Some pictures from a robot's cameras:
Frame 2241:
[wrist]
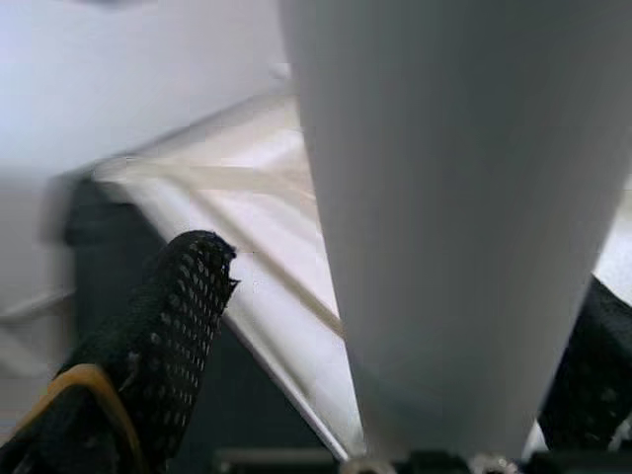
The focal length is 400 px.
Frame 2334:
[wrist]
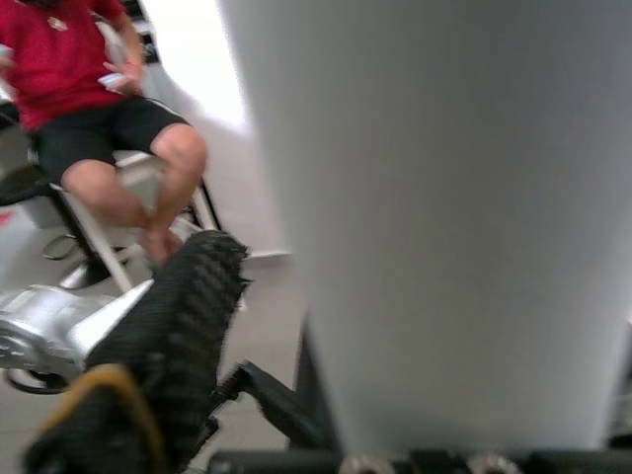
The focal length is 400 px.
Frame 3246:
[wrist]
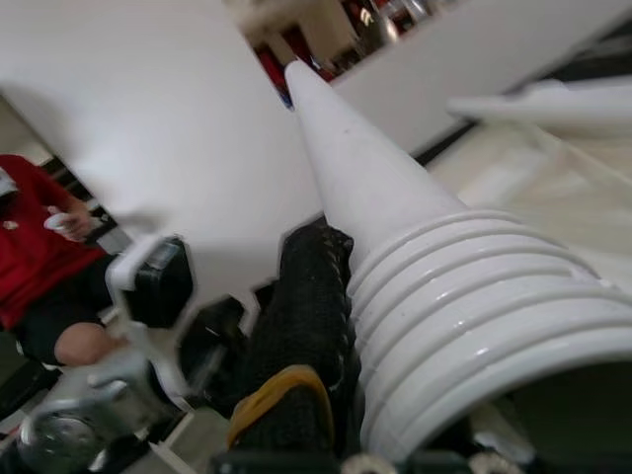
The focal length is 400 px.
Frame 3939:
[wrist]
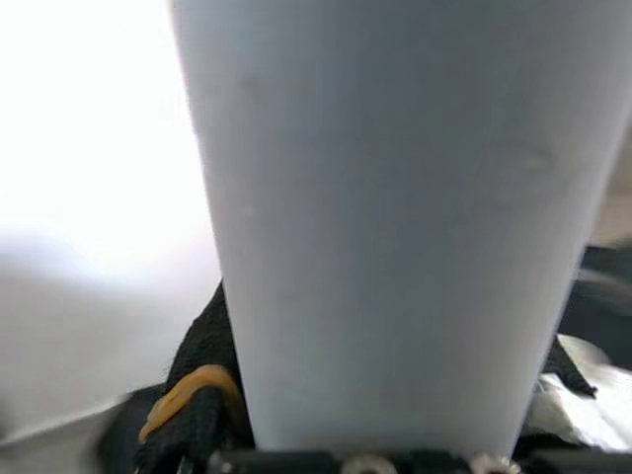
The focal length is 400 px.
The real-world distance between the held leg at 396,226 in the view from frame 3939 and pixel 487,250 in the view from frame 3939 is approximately 12 millimetres.
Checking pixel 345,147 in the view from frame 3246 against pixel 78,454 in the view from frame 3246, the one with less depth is pixel 345,147 in the view from frame 3246.
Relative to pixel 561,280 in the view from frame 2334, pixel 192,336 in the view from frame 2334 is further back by 26 millimetres.
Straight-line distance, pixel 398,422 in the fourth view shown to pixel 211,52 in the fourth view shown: 58 millimetres.
